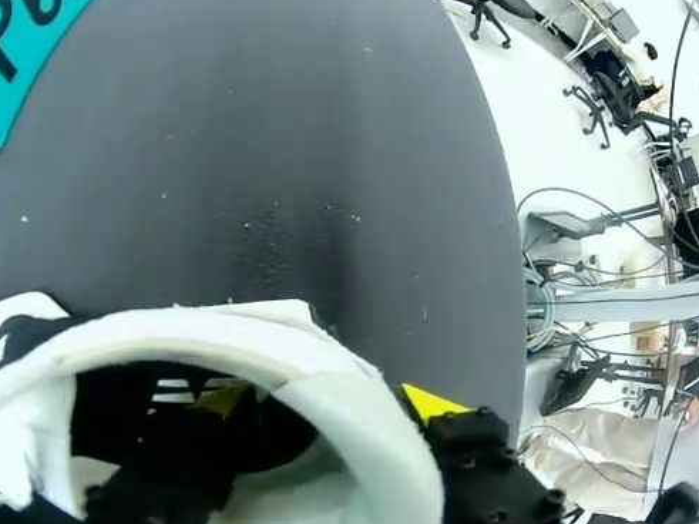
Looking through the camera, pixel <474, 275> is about 0.187 meters away.
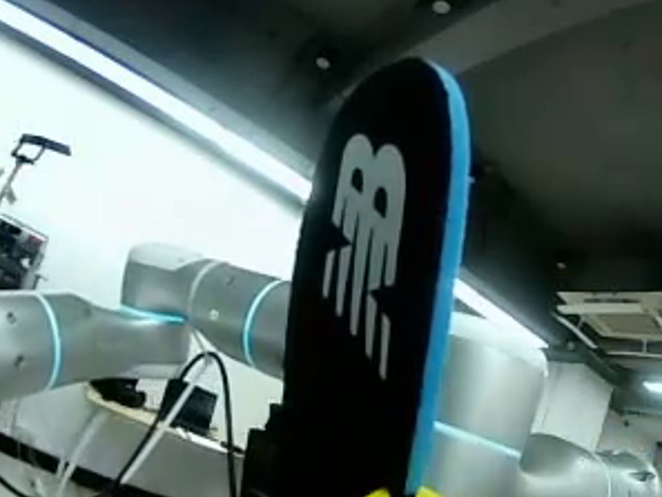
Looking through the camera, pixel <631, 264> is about 3.301 meters away.
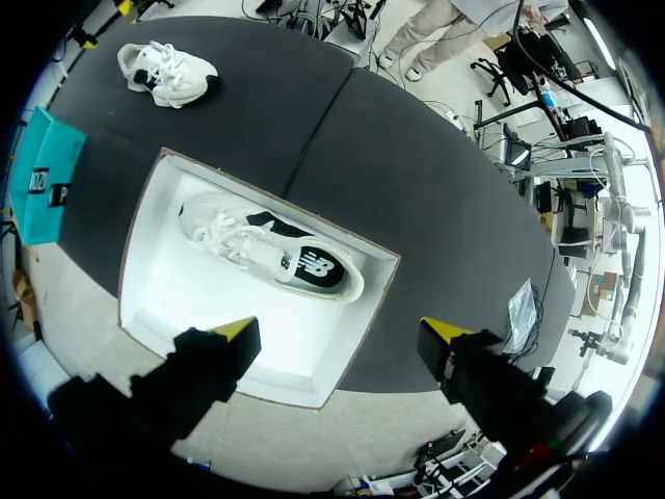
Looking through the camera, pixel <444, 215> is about 0.447 meters away.
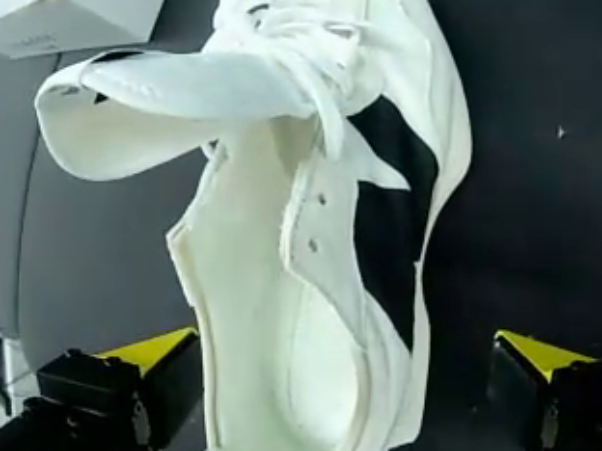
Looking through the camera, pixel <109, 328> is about 0.326 meters away.
